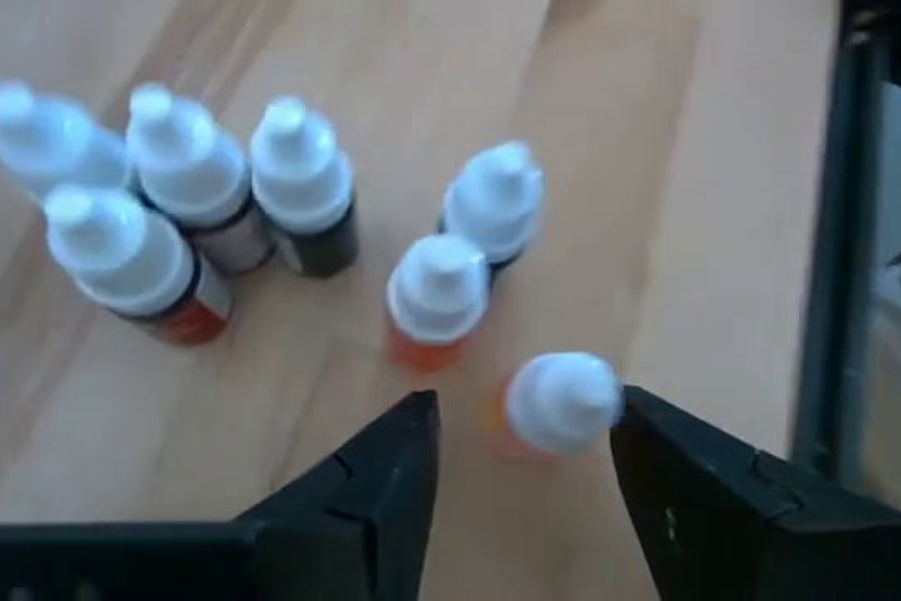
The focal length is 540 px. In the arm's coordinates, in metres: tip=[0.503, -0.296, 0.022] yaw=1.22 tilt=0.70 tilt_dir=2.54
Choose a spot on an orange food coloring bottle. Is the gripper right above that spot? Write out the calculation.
Orange food coloring bottle: at (558, 406)
Where the gripper would land: (519, 401)
Offset right in the image ≈ 0.001 m
Offset up in the image ≈ -0.004 m
Image right, in the arm's axes = (cos(yaw), sin(yaw)) = (cos(1.22), sin(1.22)) = (0.344, 0.939)
Image up, in the arm's axes = (-sin(yaw), cos(yaw)) = (-0.939, 0.344)
Move = offset right * image right + offset up * image up = 0.001 * (0.344, 0.939) + (-0.004) * (-0.939, 0.344) = (0.004, 0.000) m
New position = tip + move = (0.503, -0.296) + (0.004, 0.000) = (0.507, -0.296) m
Length of the move = sqrt(0.004^2 + 0.000^2) = 0.004 m
Lined up (within 0.02 m)? 0.004 < 0.02, so yes
